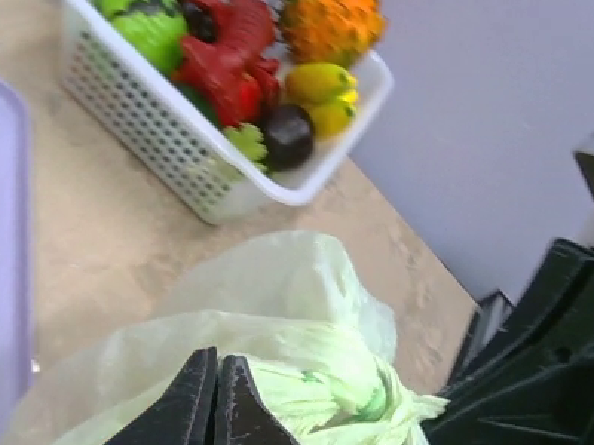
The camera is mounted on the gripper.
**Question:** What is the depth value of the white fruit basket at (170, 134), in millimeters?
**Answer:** 458 mm

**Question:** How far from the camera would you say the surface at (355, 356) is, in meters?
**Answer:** 0.200 m

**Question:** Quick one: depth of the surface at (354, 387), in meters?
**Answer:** 0.192 m

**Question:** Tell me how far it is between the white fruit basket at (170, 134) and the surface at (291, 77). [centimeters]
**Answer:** 13.7 cm

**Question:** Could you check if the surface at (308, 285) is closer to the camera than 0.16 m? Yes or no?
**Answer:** no

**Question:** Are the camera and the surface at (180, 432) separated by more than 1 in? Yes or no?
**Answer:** yes

